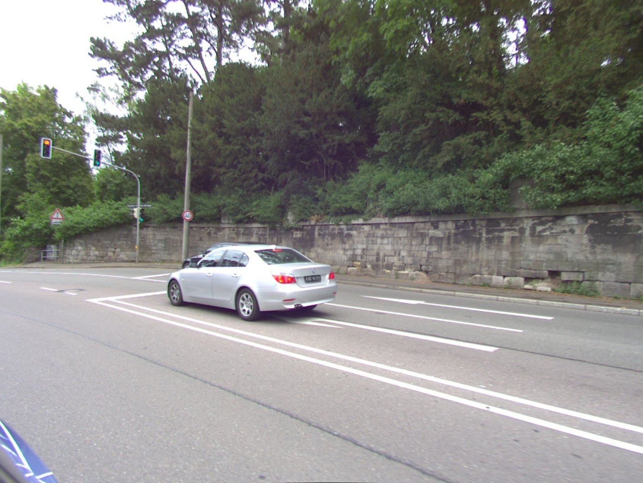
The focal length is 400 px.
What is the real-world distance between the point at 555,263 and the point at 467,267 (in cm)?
252

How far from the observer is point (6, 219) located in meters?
33.2

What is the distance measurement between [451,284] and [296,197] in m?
8.62

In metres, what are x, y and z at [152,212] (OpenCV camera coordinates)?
(-10.39, -1.72, 24.89)

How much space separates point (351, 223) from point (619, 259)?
891 cm

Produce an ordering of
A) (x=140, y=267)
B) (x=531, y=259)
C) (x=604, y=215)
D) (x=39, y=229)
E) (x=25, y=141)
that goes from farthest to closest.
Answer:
(x=25, y=141) → (x=39, y=229) → (x=140, y=267) → (x=531, y=259) → (x=604, y=215)

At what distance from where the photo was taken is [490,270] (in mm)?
11835

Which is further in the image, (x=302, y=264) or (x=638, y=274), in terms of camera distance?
(x=638, y=274)

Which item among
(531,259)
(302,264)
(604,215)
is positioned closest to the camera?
(302,264)

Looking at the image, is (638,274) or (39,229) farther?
(39,229)

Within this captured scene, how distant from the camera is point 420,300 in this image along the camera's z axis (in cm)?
1056

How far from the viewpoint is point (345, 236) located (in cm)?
1641

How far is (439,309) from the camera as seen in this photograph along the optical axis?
9.02 metres

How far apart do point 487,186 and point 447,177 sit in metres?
1.84

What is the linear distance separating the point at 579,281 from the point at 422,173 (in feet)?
20.5

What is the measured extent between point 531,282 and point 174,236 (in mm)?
20660

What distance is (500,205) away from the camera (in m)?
11.3

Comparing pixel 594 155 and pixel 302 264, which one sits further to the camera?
pixel 594 155

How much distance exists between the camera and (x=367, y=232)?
15475 millimetres

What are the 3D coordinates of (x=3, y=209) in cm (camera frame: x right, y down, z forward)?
(-2569, -255, 3294)

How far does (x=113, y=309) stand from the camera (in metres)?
9.61

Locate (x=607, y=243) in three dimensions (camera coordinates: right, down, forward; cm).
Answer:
(708, 5, 977)

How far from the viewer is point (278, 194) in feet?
69.4
